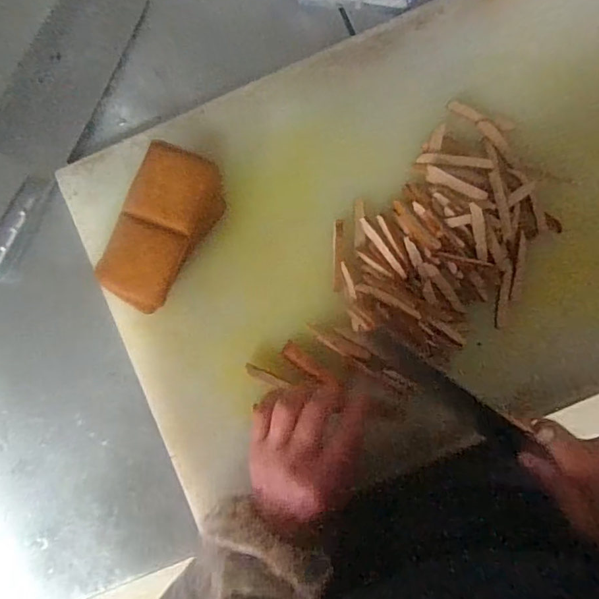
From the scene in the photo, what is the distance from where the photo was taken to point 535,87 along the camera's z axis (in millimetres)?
415

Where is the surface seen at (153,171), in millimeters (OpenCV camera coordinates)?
(-117, -103, 357)

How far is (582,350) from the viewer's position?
0.43 metres

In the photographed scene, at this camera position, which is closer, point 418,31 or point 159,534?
point 418,31

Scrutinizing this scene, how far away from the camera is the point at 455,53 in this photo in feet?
1.35

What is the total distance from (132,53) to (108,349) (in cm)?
29.3

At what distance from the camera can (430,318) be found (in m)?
0.41

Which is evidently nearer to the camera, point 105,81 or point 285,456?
point 285,456

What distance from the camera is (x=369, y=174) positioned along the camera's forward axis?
1.366 feet

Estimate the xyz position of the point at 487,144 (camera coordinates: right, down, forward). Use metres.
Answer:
(0.163, -0.136, 0.409)

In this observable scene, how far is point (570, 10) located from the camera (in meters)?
0.41

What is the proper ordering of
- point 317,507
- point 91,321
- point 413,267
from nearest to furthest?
point 317,507, point 413,267, point 91,321

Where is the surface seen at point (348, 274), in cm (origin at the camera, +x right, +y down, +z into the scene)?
(4.2, -2.4, 41.5)

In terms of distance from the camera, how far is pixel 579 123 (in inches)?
16.44

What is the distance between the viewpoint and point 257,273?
0.41 meters

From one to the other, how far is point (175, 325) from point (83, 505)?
195mm

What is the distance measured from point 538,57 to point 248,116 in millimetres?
265

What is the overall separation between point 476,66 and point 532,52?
0.05m

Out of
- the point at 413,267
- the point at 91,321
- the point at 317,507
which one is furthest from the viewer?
the point at 91,321

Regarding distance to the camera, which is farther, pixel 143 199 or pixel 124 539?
pixel 124 539

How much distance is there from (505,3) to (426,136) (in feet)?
0.46

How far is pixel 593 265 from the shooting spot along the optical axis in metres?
0.43

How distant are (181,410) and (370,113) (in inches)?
12.54
